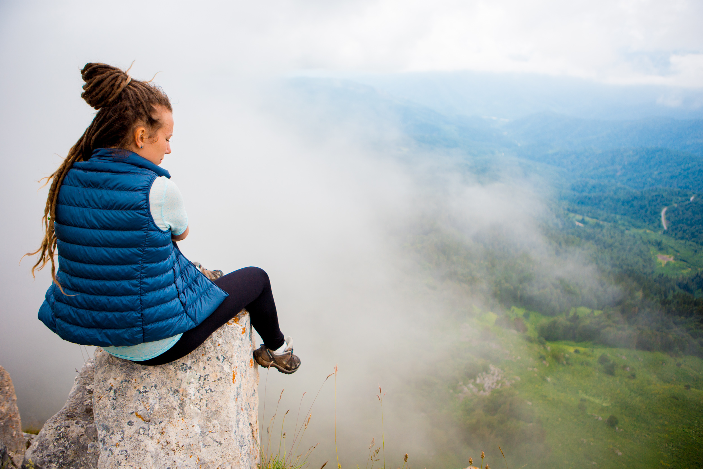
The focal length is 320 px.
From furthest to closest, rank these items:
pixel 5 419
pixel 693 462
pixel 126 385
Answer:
1. pixel 693 462
2. pixel 5 419
3. pixel 126 385

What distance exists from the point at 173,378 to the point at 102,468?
80 centimetres

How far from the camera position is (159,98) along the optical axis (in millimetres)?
2391

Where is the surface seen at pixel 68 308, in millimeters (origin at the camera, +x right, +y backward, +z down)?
(-1886, -2127, 491)

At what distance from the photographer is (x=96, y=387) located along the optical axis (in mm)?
2695

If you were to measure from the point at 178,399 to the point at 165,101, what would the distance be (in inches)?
96.3

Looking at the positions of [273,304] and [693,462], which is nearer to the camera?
[273,304]

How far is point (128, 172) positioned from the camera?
2.07 meters

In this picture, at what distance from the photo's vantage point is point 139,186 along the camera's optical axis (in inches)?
79.7

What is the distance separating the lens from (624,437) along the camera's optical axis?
66.8 m

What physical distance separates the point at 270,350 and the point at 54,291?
193 cm

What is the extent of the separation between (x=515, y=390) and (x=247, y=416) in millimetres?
91258

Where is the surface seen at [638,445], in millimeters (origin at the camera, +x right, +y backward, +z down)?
(59348, -65875, 43516)

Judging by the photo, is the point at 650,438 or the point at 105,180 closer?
the point at 105,180

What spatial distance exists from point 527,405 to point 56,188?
91.3 meters

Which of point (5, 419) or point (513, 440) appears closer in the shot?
point (5, 419)

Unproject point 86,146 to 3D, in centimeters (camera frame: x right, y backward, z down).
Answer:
(-180, -216, -60)

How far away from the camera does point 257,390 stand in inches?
145

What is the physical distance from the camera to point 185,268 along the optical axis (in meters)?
2.57

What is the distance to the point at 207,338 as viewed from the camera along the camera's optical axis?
2891 mm

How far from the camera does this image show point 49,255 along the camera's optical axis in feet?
7.06

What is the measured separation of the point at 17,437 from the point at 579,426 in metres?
90.3

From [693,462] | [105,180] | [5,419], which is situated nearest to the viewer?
[105,180]
